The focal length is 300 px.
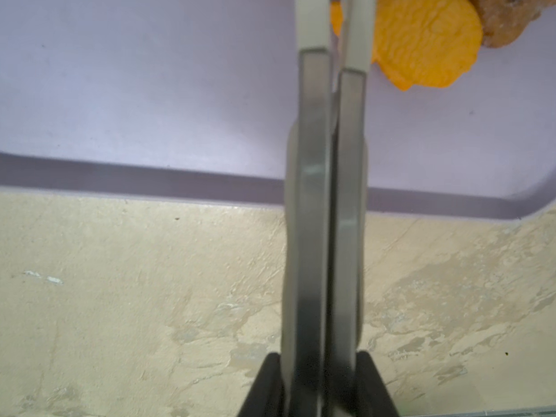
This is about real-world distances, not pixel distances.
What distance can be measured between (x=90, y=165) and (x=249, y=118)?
0.072m

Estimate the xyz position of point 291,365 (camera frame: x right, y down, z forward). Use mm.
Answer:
(4, 33, 70)

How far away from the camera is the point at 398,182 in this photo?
0.518 ft

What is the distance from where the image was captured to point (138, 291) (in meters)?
0.185

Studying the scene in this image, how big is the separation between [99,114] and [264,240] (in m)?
0.093

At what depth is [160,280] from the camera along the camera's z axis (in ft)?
0.598

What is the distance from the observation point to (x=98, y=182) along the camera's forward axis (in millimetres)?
144

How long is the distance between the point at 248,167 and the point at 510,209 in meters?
0.155

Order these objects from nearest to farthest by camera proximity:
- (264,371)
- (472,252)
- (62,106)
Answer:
(264,371), (62,106), (472,252)

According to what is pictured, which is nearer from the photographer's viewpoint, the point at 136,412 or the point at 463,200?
the point at 463,200

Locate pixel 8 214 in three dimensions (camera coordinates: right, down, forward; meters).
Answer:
(-0.122, 0.002, 0.158)

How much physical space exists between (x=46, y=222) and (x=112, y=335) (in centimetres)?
7.7

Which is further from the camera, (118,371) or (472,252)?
(118,371)

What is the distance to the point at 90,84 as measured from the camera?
0.130m

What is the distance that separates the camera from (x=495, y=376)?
271 mm

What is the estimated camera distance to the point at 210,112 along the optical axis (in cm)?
13.8

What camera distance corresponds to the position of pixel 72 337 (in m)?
0.198

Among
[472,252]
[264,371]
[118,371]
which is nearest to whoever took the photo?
[264,371]

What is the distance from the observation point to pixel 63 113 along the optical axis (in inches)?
5.34

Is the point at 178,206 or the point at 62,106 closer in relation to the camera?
the point at 62,106

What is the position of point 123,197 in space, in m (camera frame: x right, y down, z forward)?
(-0.065, -0.005, 0.141)

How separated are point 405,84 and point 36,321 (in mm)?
227

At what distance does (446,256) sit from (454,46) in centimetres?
12.8
